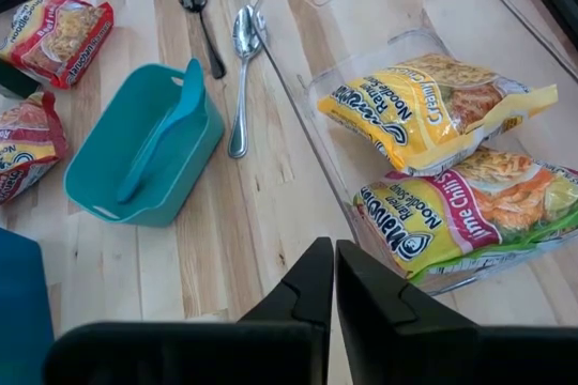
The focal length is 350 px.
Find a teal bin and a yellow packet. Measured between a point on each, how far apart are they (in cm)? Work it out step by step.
Teal bin: at (148, 95), depth ≈ 36.9 cm
Yellow packet: at (434, 105), depth ≈ 23.1 cm
Offset in the image plane ≈ 25.7 cm
Depth offset = 36.9 − 23.1 = 13.8 cm
Total distance = √(offset in the image plane² + depth offset²) = √(25.7² + 13.8²) = 29.2 cm
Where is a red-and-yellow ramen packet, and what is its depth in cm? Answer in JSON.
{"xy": [17, 143], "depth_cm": 38.2}
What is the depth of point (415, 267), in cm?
18.4
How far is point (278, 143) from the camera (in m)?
0.350
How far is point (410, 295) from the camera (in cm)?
6.7
